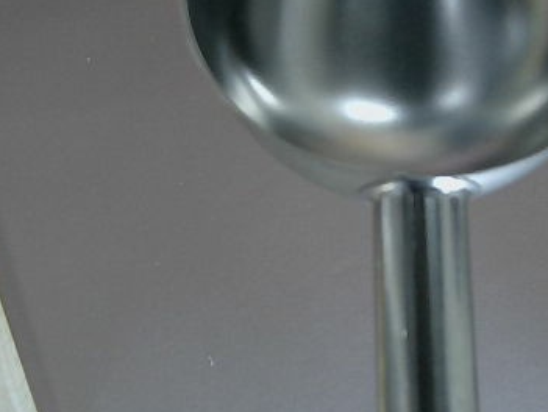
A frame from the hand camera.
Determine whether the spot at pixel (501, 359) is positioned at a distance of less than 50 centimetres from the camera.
yes
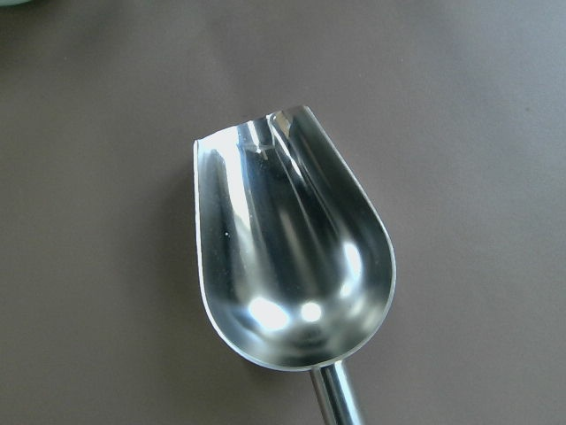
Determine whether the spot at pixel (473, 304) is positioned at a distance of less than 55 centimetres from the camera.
yes
